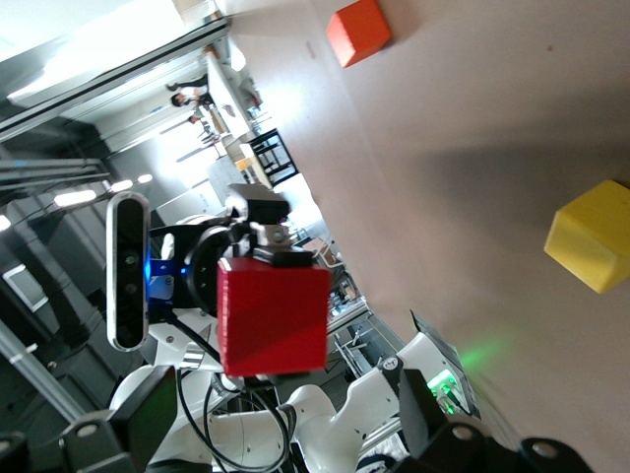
Which lies at a greater distance from the gripper's fingertips, the orange block located at (357,32) or the red block located at (272,307)?

the orange block

Judging by the photo, is the yellow cube located at (589,236) more to the left or more to the right than the orange block located at (357,32)?

right

In the image, to move the yellow cube located at (589,236) to the red block located at (272,307), is the direction down or up?

down

Along the camera's depth axis, is the orange block located at (357,32) farther or closer than the yellow cube located at (589,236)?

farther

